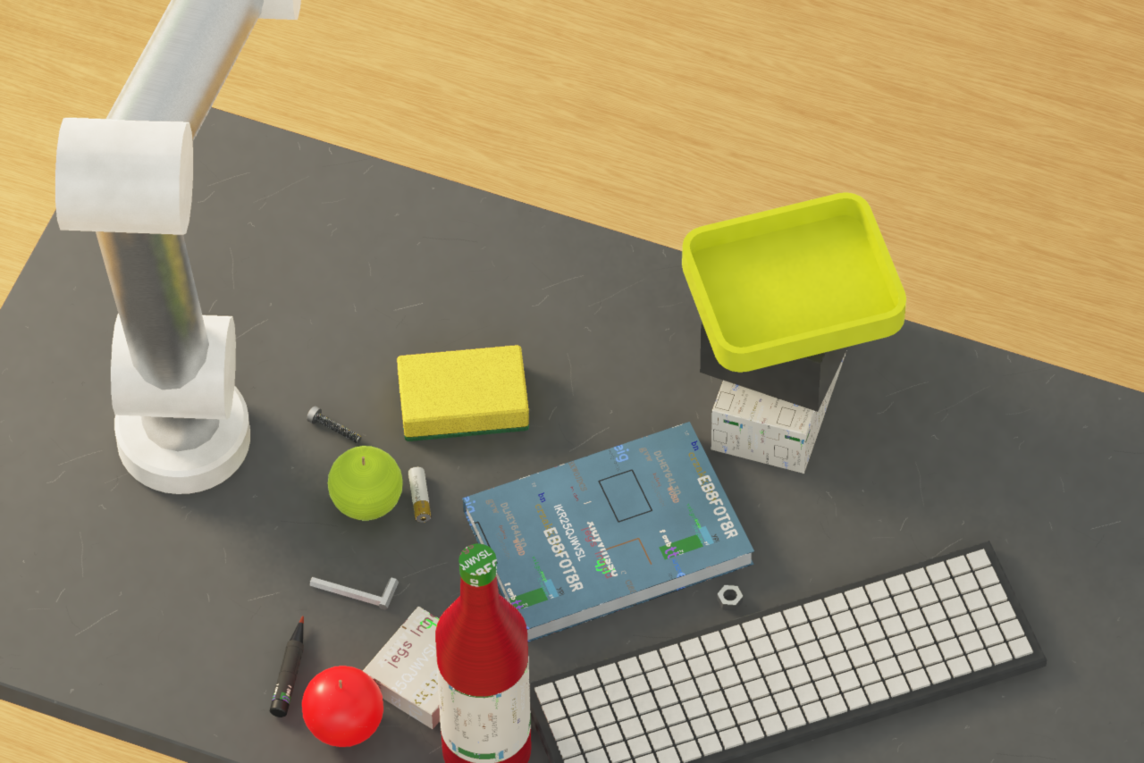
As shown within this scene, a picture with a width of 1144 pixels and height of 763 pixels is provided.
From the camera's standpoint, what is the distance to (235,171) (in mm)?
4436

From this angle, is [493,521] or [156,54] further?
[493,521]

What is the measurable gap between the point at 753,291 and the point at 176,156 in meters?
0.64

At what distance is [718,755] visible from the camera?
4062mm

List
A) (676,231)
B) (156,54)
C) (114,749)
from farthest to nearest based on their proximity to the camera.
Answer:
1. (676,231)
2. (114,749)
3. (156,54)

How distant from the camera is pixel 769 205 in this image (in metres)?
5.34

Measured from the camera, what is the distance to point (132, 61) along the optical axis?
5469 mm

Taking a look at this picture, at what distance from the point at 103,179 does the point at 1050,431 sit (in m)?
0.96

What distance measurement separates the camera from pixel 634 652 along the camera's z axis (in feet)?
13.52

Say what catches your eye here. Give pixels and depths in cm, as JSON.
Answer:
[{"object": "nut", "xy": [727, 603], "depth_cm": 415.2}, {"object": "tray", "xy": [793, 281], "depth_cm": 418.5}]

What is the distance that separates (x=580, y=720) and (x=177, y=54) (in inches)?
26.79

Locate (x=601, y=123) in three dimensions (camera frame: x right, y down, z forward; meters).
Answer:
(0.034, -0.292, 5.411)

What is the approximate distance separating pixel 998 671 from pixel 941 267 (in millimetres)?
1245

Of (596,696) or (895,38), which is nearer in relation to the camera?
(596,696)

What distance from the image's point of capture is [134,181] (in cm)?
375.7

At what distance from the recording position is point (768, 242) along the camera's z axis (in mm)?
4209

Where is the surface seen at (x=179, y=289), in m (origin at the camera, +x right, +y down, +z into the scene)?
(-0.325, -0.077, 3.958)

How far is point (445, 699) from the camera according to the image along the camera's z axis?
3.97m
